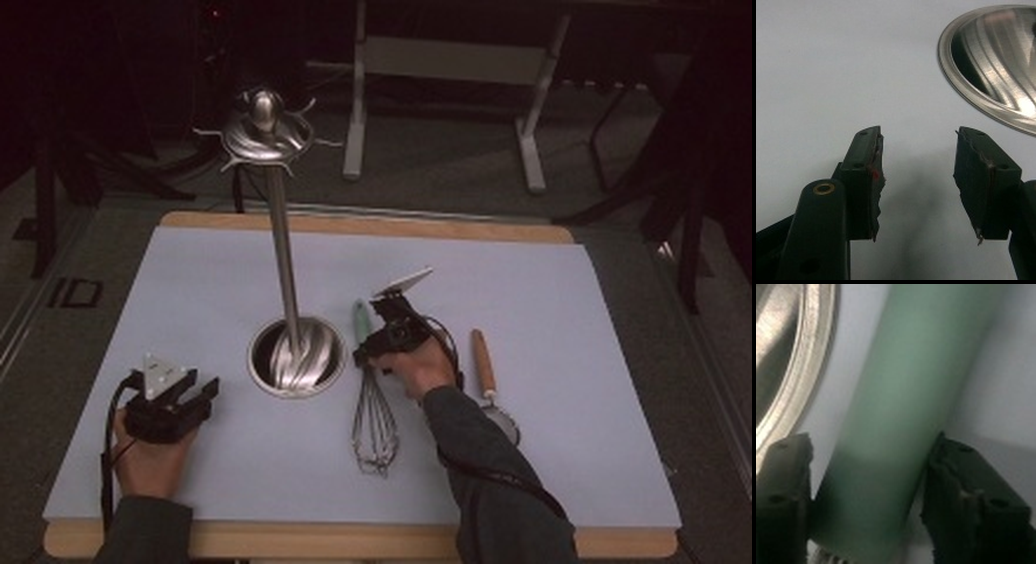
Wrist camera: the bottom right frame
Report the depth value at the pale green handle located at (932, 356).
Depth: 9.1 centimetres.
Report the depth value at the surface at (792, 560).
Depth: 7.2 centimetres.
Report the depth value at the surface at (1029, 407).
Depth: 10.9 centimetres.
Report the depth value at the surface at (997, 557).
Depth: 7.3 centimetres.
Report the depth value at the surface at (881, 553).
Depth: 8.8 centimetres.
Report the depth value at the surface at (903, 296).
Depth: 8.6 centimetres.
